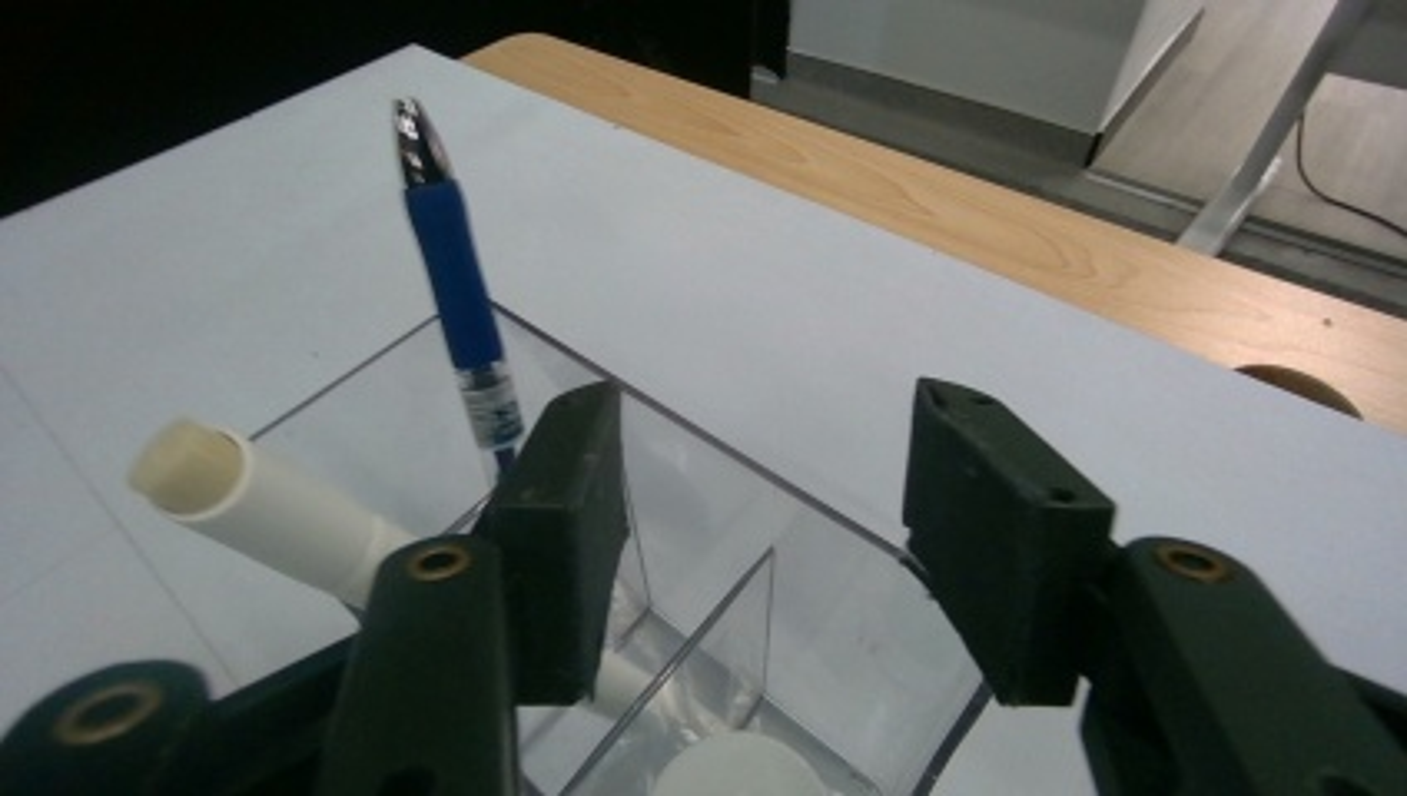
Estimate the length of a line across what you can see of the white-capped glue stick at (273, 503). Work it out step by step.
True span ≈ 1.3 cm
Opposite edges: (245, 553), (294, 467)
Span in pixels = √((294 - 245)² + (553 - 467)²) = 99 px
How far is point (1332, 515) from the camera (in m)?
0.227
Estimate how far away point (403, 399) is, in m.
0.155
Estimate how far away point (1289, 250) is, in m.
1.256
